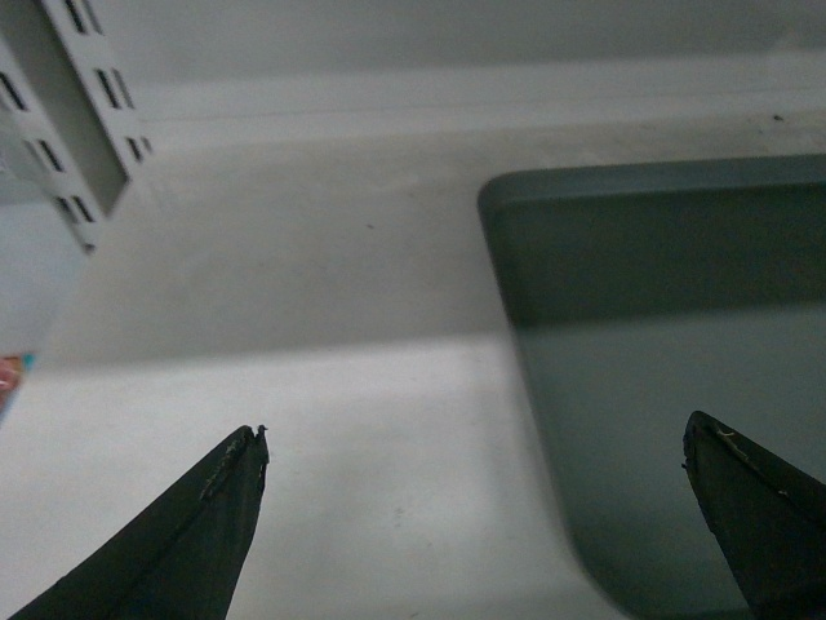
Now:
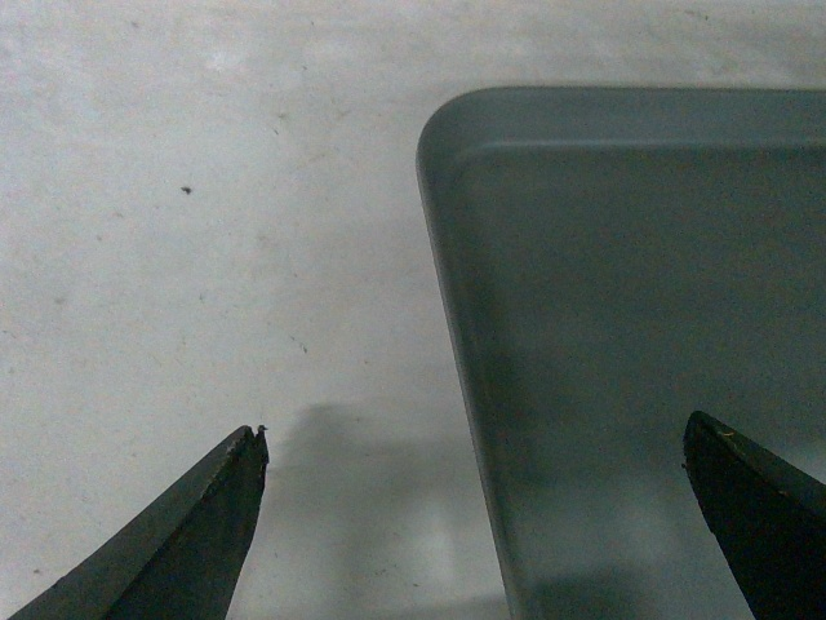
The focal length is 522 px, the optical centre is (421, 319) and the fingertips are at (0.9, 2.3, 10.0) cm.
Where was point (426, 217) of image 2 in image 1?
[484, 236]
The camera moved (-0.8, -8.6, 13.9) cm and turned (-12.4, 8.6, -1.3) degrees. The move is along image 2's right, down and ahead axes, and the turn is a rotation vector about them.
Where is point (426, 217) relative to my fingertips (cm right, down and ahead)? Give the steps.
Match in image 1: (484, 236)
Lens distortion: small
Corrected for the turn = (484, 236) rotated by (12.4, -8.6, 1.3) degrees = (410, 116)
Parallax in y = 116 - 217 = -101 px
Pixels from centre = 116 - 319 = -203 px
Depth = (focal length × move down - pixels from centre × move ahead) / parallax = (522 × (-8.6) - (-203) × 13.9) / (-101) = (-4489.2 - (-2821.7)) / (-101) = -1667.5 / (-101) = 16.5 cm
Right of the camera = (x - centre x) × depth / focal length = (426 - 421) × 16.5 / 522 = 0.2 cm
Down from the camera = (y - centre y) × depth / focal length = (217 - 319) × 16.5 / 522 = -3.2 cm
From the fingertips = (right, down, depth) - fingertips = (0.2, -3.2, 16.5) - (0.9, 2.3, 10.0) = (-0.7, -5.5, 6.5) cm
Is that point where the fingertips would close? no
